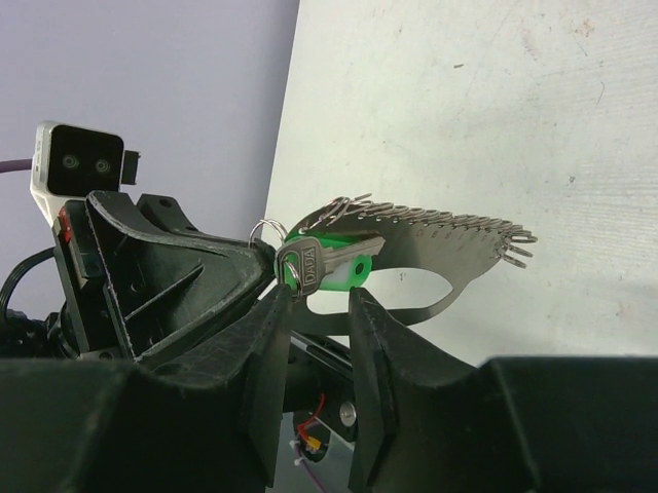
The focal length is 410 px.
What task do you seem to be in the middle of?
Handling a key with a green tag, using two arms

Does the camera see the spot at (508, 294) at a greater distance than the spot at (638, 128)?
Yes.

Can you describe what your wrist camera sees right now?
My dark gripper jaws are at the bottom of the view, and another black robot gripper comes in from the left, near a metal key with a green tag. Beside the key is a flat grey metal piece with a large cutout and a row of wire-like loops along its edge. A pale, slightly marked tabletop fills much of the background.

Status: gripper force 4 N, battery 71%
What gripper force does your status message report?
4 N

Which is further off, the spot at (180, 159) or the spot at (630, 181)?
The spot at (180, 159).

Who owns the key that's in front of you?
I can't tell from the photo who owns the key.

The spot at (302, 168) and the tabletop at pixel (463, 103): which is further from the camera?
The spot at (302, 168).

Distance of the spot at (101, 184) from the lens?
About 9.9 inches.

